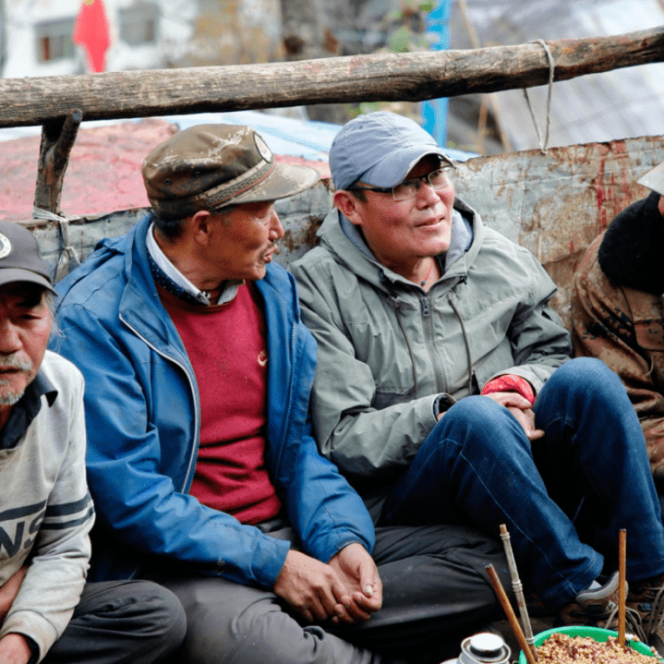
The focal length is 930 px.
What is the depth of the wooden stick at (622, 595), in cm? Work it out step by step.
Edge pixels: (622, 528), (622, 647)
Real size ≈ 27.6 cm
Apparent size = 647 - 528 = 119 px
Distance from the camera = focal length * real size / apparent size = 930 * 27.6 / 119 = 215.7 cm
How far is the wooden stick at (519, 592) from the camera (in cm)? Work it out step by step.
Edge pixels: (502, 523), (531, 645)
Real size ≈ 28.3 cm
Apparent size = sqrt((531 - 502)^2 + (645 - 523)^2) = 125 px
Distance from the camera = focal length * real size / apparent size = 930 * 28.3 / 125 = 210.6 cm
